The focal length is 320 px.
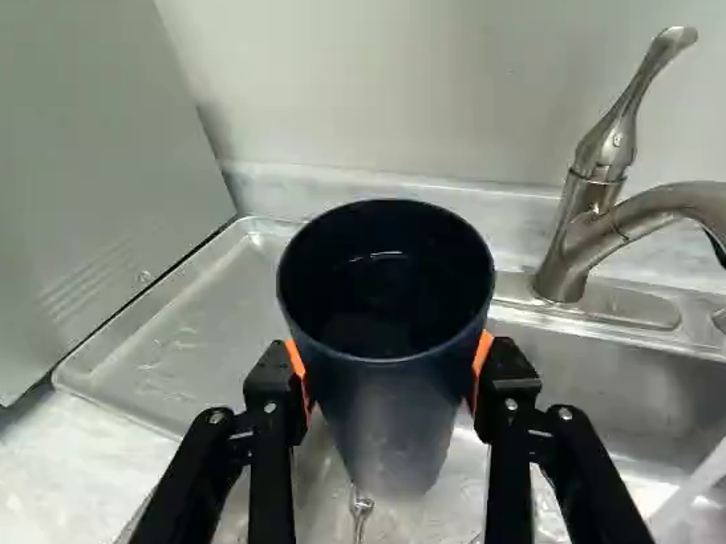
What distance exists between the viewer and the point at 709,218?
0.148m

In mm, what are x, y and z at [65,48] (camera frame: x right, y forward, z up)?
(-269, 295, 203)

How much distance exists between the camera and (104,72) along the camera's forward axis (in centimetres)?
32.7

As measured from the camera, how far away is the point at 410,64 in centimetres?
36.6

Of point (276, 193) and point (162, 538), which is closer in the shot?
point (162, 538)

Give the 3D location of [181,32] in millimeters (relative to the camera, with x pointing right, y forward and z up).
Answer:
(-248, 442, 327)

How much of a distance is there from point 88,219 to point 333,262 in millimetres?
329

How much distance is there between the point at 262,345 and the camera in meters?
0.366

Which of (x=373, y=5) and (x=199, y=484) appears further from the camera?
(x=373, y=5)

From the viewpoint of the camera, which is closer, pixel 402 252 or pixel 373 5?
pixel 402 252

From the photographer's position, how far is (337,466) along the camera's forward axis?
433mm

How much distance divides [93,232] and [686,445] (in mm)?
713

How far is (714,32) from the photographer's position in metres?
0.254

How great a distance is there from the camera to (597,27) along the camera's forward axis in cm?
28.5

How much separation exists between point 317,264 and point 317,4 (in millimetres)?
376

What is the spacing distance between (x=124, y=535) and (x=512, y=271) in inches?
17.74

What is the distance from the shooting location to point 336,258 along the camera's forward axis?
151mm

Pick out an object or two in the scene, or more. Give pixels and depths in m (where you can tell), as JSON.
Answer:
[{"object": "thin trickle", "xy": [360, 520], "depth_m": 0.399}, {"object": "dark navy cup", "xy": [396, 401]}, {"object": "curved faucet", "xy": [615, 220], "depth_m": 0.230}, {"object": "shallow metal tray", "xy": [183, 327], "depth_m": 0.401}]
